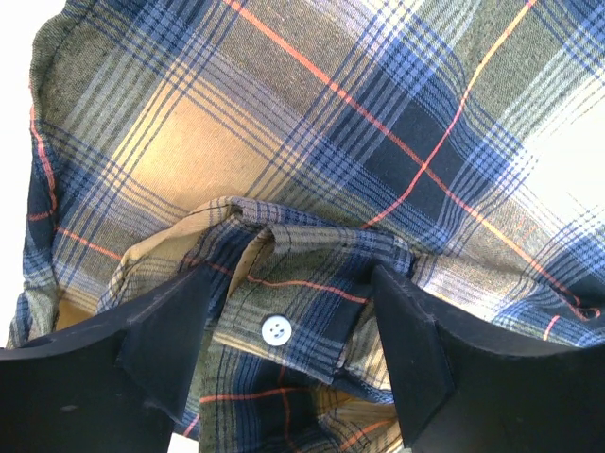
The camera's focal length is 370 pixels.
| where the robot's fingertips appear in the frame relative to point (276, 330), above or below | above |
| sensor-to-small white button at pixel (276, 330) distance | 140 millimetres |
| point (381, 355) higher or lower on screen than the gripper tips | lower |
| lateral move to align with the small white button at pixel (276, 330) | left 5 millimetres |
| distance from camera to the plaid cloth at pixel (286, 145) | 132 millimetres |
